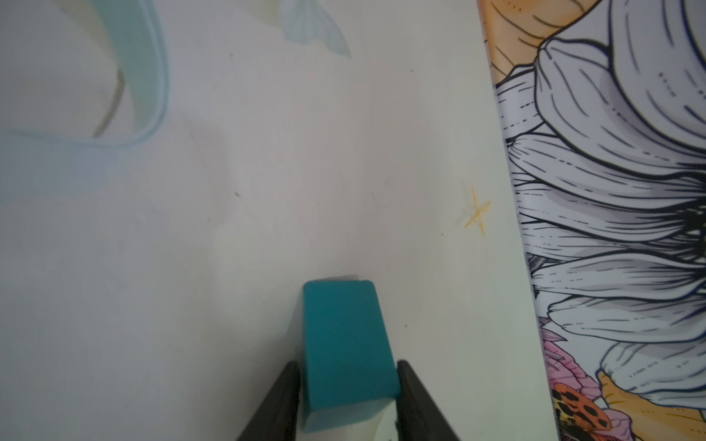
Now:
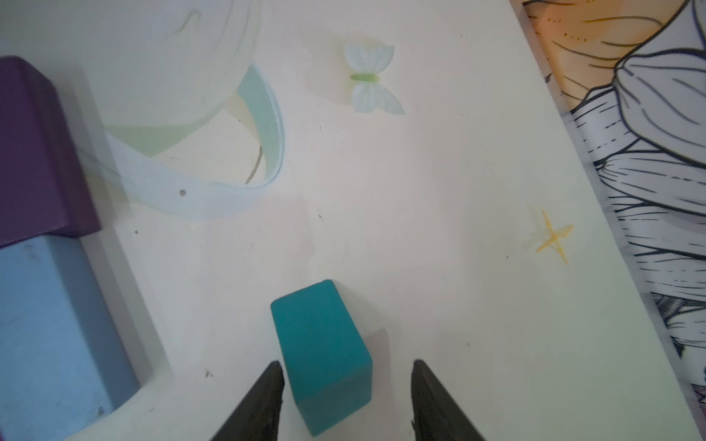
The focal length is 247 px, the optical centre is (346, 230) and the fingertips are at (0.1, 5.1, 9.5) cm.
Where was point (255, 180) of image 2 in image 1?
[112, 132]
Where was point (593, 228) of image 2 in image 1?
[504, 203]
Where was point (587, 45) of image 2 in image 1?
[520, 16]
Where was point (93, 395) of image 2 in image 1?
out of view
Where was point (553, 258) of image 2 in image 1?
[475, 232]
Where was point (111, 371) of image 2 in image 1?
out of view
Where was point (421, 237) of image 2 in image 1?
[364, 217]
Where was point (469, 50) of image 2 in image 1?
out of view
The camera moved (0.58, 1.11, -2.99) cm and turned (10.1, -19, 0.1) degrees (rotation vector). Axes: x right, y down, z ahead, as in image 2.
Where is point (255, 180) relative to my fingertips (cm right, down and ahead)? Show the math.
In image 1: (112, 132)
Lens distortion: small
Without the rotation = (112, 132) rotated by (-10.1, 19, -0.1) degrees = (240, 194)
Parallax in x = 240 - 255 = -15 px
Pixels from centre = 240 - 346 = -106 px
Depth = (focal length * move right - pixels from centre * move ahead) / parallax = (247 * 0.58 - (-106) * (-2.99)) / (-15) = (143.26 - 316.94) / (-15) = -173.68 / (-15) = 11.6 cm
Right of the camera ≈ -4.3 cm
Down from the camera ≈ -2.2 cm
From the fingertips = (right, down, depth) - fingertips = (-4.3, -2.2, 11.6) - (0.1, 5.1, 9.5) = (-4.4, -7.3, 2.1) cm
Would the fingertips close on that exact spot? no
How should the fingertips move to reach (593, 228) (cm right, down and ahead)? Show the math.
In image 1: (504, 203)
Lens distortion: small
Without the rotation = (504, 203) rotated by (-10.1, 19, -0.1) degrees = (656, 245)
Parallax in x = 656 - 593 = 63 px
Pixels from centre = 656 - 346 = 310 px
Depth = (focal length * move right - pixels from centre * move ahead) / parallax = (247 * 0.58 - 310 * (-2.99)) / 63 = (143.26 - (-926.9)) / 63 = 1070.16 / 63 = 17.0 cm
Right of the camera = (x - centre x) * depth / focal length = (593 - 346) * 17.0 / 247 = 17.0 cm
Down from the camera = (y - centre y) * depth / focal length = (228 - 230) * 17.0 / 247 = -0.1 cm
From the fingertips = (right, down, depth) - fingertips = (17.0, -0.1, 17.0) - (0.1, 5.1, 9.5) = (16.9, -5.2, 7.5) cm
Would the fingertips close on that exact spot? no
